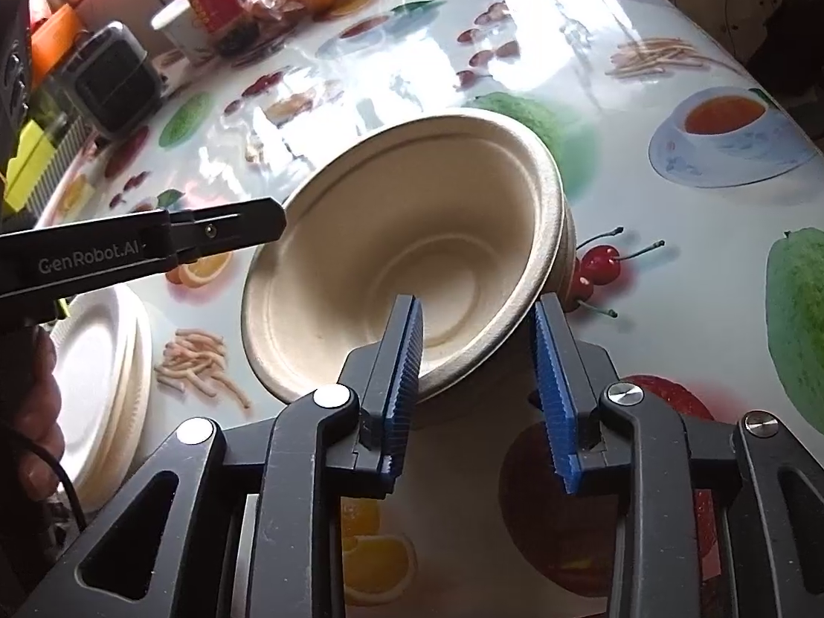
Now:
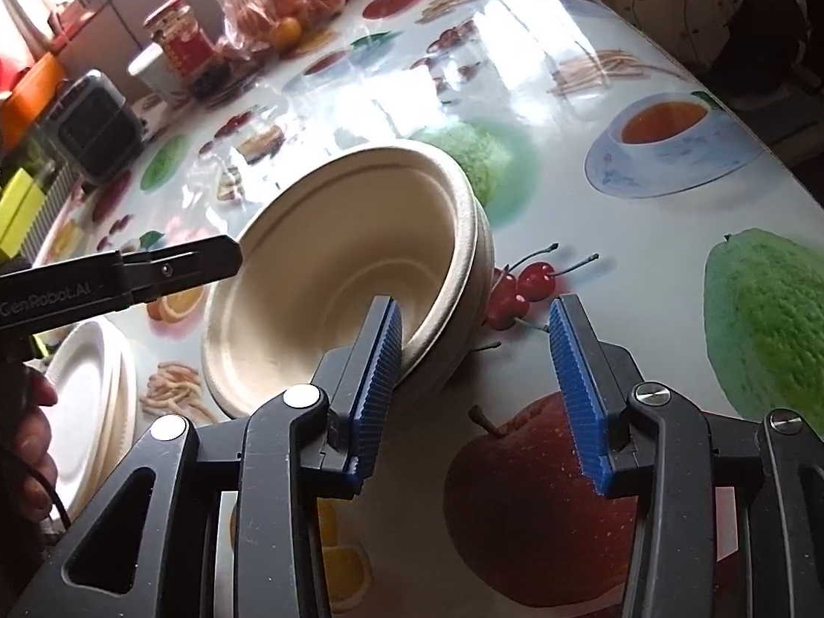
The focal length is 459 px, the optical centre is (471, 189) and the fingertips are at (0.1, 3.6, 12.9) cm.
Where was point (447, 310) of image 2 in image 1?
[535, 287]
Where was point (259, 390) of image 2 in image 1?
[304, 368]
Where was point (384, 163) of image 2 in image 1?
[450, 132]
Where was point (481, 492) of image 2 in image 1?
[538, 480]
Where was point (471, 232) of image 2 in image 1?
[558, 209]
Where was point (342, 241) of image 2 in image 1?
[393, 212]
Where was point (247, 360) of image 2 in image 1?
[291, 333]
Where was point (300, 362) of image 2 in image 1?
[347, 338]
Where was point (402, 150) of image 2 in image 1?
[474, 119]
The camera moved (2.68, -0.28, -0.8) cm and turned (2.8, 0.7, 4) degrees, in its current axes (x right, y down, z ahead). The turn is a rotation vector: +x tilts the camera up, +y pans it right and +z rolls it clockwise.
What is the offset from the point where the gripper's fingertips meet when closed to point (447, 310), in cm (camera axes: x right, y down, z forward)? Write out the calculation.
Match in image 1: (535, 287)
Lens distortion: small
Corrected for the turn = (535, 287) rotated by (-2.8, -0.7, -4) degrees = (538, 306)
Parallax in x = 538 - 447 = 91 px
Pixels from centre = 538 - 471 = 67 px
Depth = (focal length × move right - pixels from centre × move ahead) / parallax = (459 × 2.68 - 67 × (-0.8)) / 91 = (1230.12 - (-53.6)) / 91 = 1283.72 / 91 = 14.1 cm
Right of the camera = (x - centre x) × depth / focal length = (447 - 471) × 14.1 / 459 = -0.7 cm
Down from the camera = (y - centre y) × depth / focal length = (310 - 189) × 14.1 / 459 = 3.7 cm
From the fingertips = (right, down, depth) - fingertips = (-0.7, 3.7, 14.1) - (0.1, 3.6, 12.9) = (-0.8, 0.1, 1.2) cm
Between the fingers? maybe
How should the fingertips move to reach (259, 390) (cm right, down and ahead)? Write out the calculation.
Match in image 1: (304, 368)
Lens distortion: too large to triangulate
Estimated depth ≈ 15.0 cm
Right of the camera ≈ -8.1 cm
Down from the camera ≈ 7.7 cm
From the fingertips = (right, down, depth) - fingertips = (-8.1, 7.7, 15.0) - (0.1, 3.6, 12.9) = (-8.2, 4.1, 2.1) cm
Between the fingers? no
